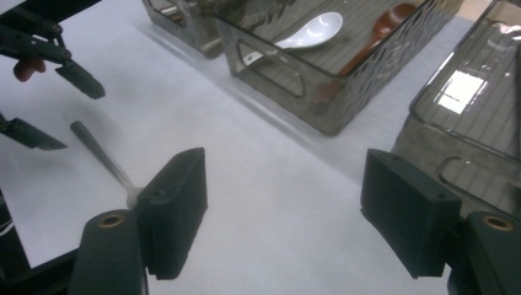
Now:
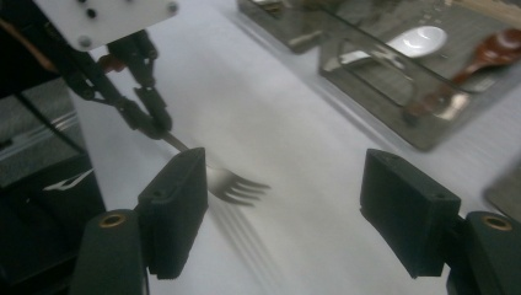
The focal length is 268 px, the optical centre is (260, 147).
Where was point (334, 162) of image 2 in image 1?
[250, 162]
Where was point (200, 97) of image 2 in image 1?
[119, 119]
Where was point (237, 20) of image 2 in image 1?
[152, 32]
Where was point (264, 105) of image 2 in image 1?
[182, 116]
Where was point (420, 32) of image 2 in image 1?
[321, 19]
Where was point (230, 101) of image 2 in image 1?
[148, 118]
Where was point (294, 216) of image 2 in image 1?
[214, 223]
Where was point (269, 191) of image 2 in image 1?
hidden
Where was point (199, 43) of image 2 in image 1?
[115, 63]
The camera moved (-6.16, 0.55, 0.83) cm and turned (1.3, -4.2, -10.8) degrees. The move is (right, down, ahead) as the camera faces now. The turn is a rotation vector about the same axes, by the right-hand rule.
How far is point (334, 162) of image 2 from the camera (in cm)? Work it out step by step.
Match in image 1: (250, 162)
Lens distortion: small
With the camera's turn undone = (250, 162) rotated by (-1.3, 4.2, 10.8) degrees = (266, 168)
Parallax in x = 266 - 334 = -68 px
Pixels from centre = 266 - 260 = 6 px
Depth = (focal length × move right - pixels from centre × move ahead) / parallax = (268 × (-6.16) - 6 × 0.83) / (-68) = (-1650.88 - 4.98) / (-68) = -1655.86 / (-68) = 24.4 cm
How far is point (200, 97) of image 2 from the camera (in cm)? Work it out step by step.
Match in image 1: (119, 119)
Lens distortion: small
With the camera's turn undone = (119, 119) rotated by (-1.3, 4.2, 10.8) degrees = (150, 103)
Parallax in x = 150 - 200 = -50 px
Pixels from centre = 150 - 260 = -110 px
Depth = (focal length × move right - pixels from centre × move ahead) / parallax = (268 × (-6.16) - (-110) × 0.83) / (-50) = (-1650.88 - (-91.3)) / (-50) = -1559.58 / (-50) = 31.2 cm
